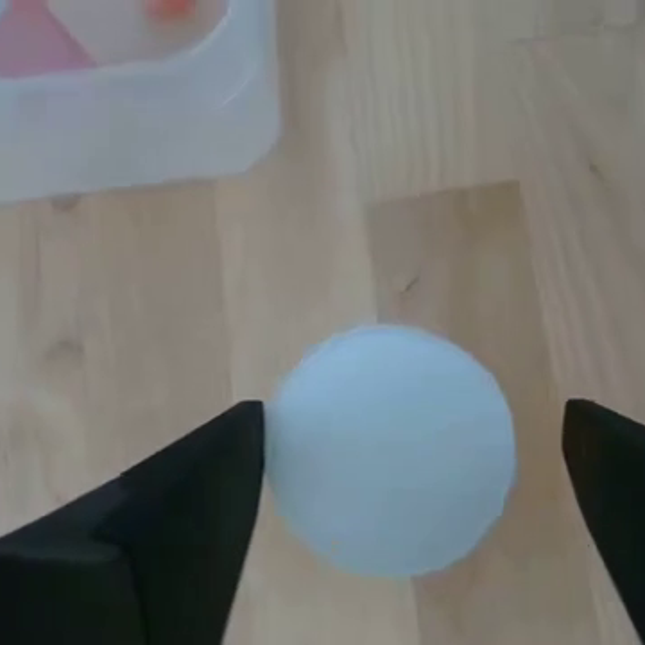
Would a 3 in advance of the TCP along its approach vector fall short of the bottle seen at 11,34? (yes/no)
No
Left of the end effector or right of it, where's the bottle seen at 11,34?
Left
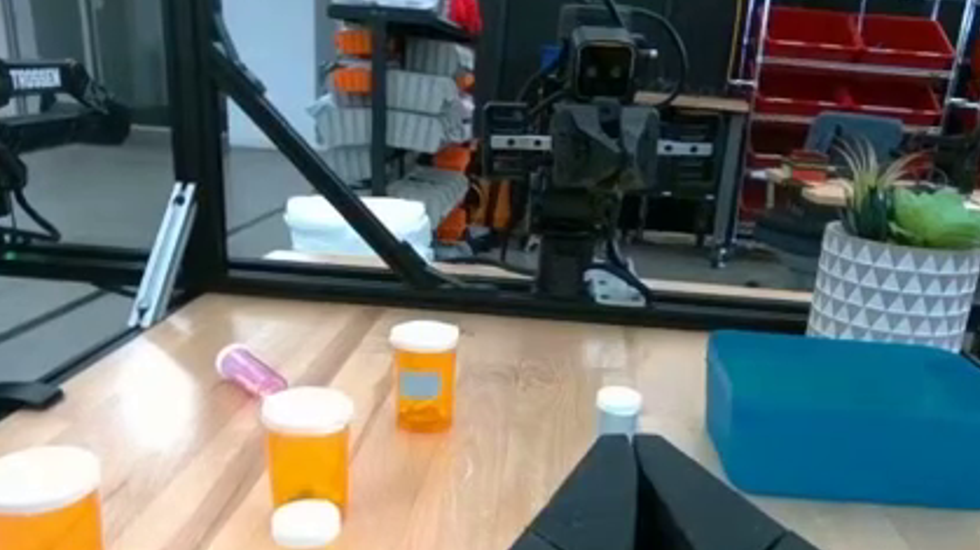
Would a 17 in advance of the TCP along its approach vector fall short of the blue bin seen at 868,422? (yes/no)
No
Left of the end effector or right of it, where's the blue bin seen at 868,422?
Right
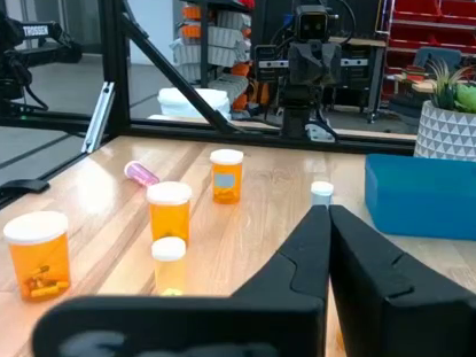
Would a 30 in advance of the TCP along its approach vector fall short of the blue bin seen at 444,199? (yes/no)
No
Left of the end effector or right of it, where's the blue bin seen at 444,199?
Right
